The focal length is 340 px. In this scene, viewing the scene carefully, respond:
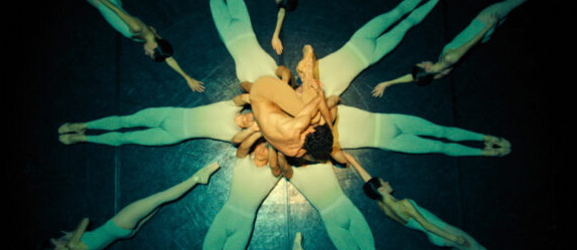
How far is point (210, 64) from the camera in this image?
328 centimetres

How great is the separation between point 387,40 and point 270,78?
163 centimetres

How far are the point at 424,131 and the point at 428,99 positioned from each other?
1.40ft

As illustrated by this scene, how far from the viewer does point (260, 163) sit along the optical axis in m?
2.77

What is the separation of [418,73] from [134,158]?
107 inches

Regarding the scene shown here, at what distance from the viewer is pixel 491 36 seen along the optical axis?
339 cm

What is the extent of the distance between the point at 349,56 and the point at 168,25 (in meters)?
1.80

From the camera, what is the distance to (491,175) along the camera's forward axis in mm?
3316

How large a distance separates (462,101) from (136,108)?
10.3 feet

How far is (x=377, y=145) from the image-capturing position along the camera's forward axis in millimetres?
3009

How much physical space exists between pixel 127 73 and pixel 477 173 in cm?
351

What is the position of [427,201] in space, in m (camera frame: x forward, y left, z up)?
(3.25, -1.31, -0.72)

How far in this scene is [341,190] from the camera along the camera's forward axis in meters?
3.01

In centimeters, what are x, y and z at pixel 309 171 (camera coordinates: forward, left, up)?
(293, -18, -40)

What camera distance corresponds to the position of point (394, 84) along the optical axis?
10.8ft

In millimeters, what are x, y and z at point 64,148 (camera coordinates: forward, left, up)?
(3254, 2185, -226)

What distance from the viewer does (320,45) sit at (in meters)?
3.28

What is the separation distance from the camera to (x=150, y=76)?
329cm
